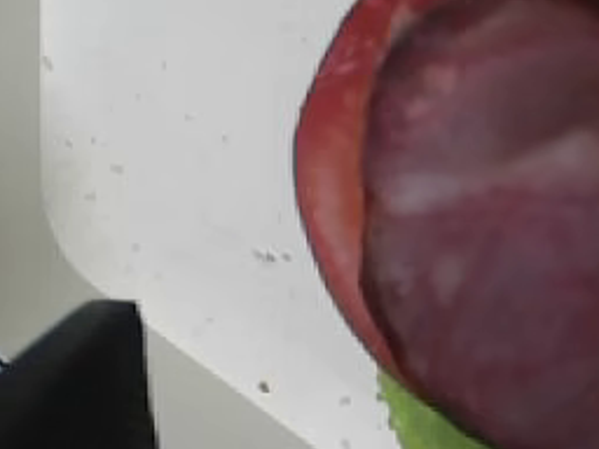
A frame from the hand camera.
Operator: Looking at this photo, what's the depth of point (232,192), in inches?
Robot: approximately 9.2in
Operator: Can you see whether point (270,351) or point (366,115) is farther from the camera?
Robot: point (270,351)
Operator: Farther one, point (298,447) or point (239,50)?
Robot: point (298,447)
Operator: Depth of point (50,38) from the viewer, in inches?
Robot: approximately 10.0in
Operator: How far back from the lens is point (513,230), in inches?
Robot: approximately 5.4in
